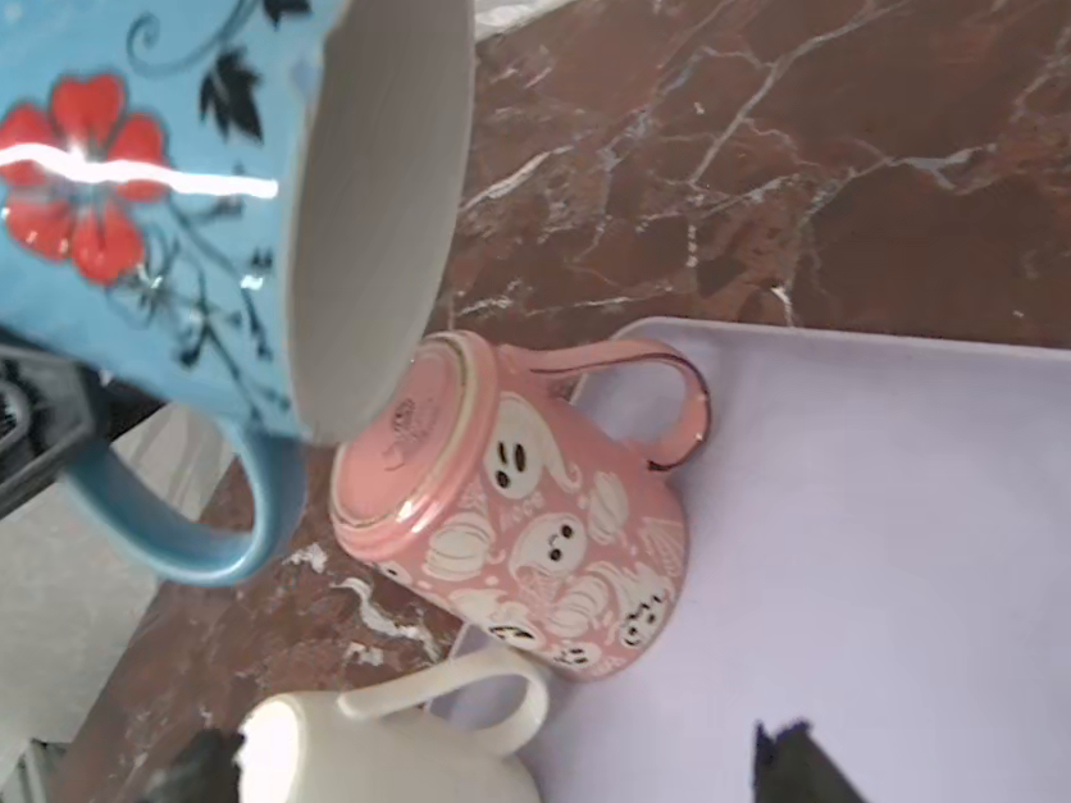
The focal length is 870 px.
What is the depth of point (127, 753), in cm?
60.0
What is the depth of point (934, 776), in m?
0.24
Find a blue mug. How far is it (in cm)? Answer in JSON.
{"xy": [121, 104], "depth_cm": 11.0}
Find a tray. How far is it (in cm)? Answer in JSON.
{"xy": [999, 542], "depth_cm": 25.9}
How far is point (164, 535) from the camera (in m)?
0.16
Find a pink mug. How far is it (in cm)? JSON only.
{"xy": [496, 505], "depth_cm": 28.7}
